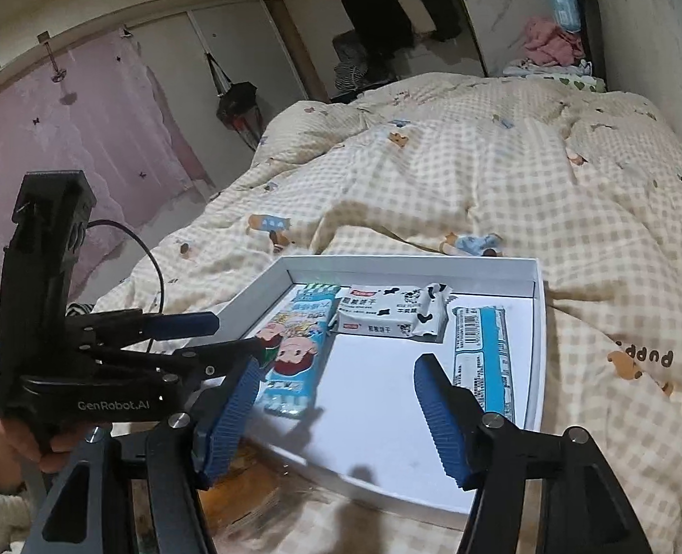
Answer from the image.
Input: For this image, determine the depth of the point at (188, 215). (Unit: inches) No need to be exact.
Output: Maybe 64 in.
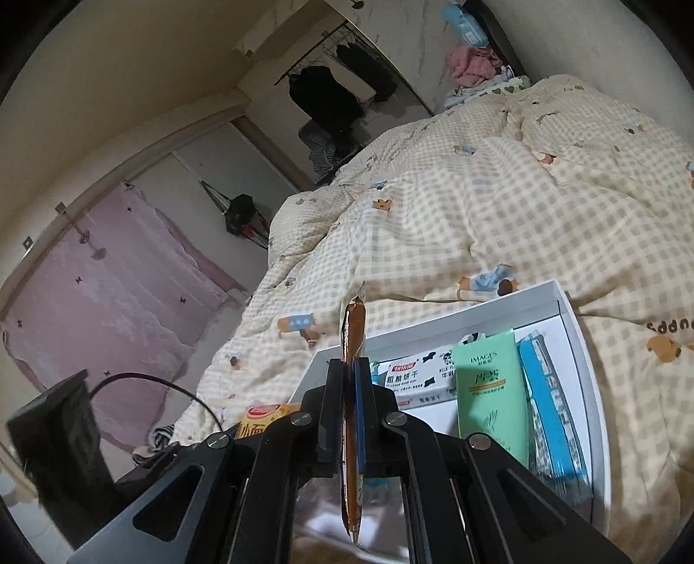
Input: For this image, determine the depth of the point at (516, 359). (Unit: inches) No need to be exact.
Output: Maybe 6 in.
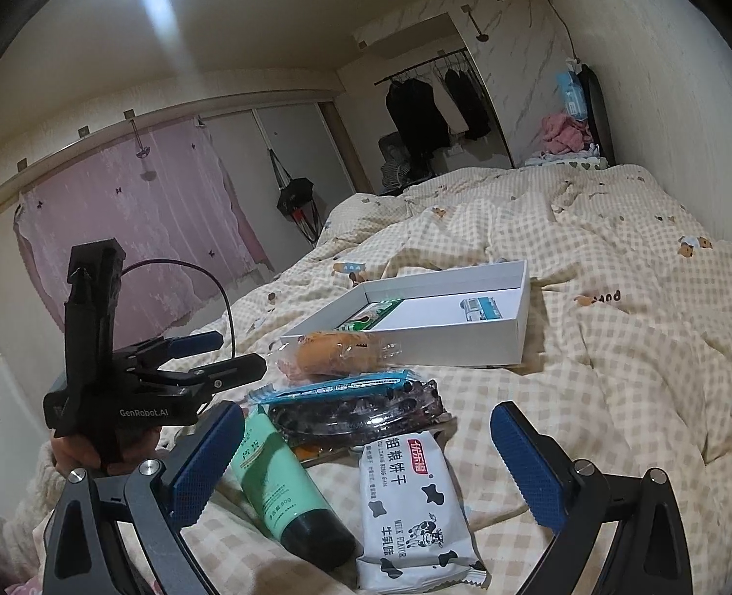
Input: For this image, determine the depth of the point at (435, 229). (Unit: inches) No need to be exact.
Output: Maybe 20 in.
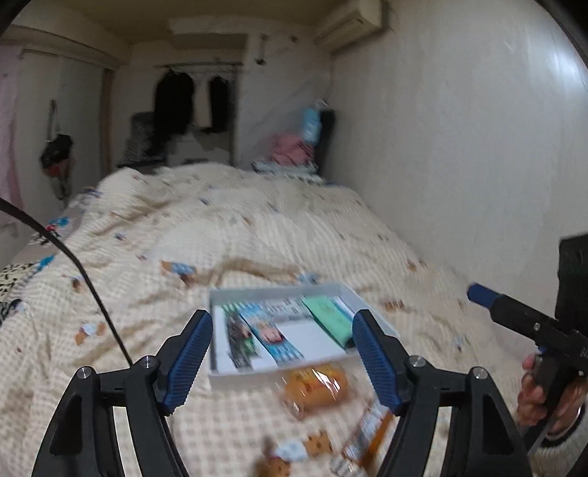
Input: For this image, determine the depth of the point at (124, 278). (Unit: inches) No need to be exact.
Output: Maybe 16 in.
